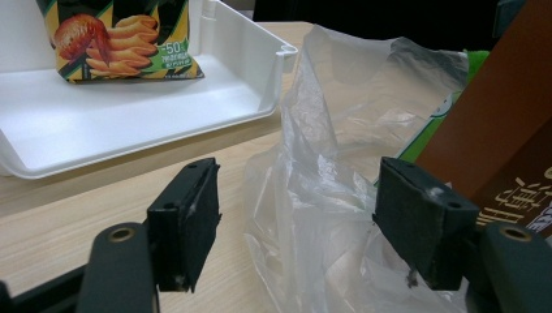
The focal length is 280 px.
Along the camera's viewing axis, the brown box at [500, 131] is 121 mm out.
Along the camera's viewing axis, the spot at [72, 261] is 174 mm out.
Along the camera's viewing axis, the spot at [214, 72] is 399 mm out.
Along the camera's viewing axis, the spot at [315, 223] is 128 mm out.
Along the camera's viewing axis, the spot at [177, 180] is 84 mm out.
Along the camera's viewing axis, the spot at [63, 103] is 280 mm out.
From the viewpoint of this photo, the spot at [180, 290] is 74 mm away.
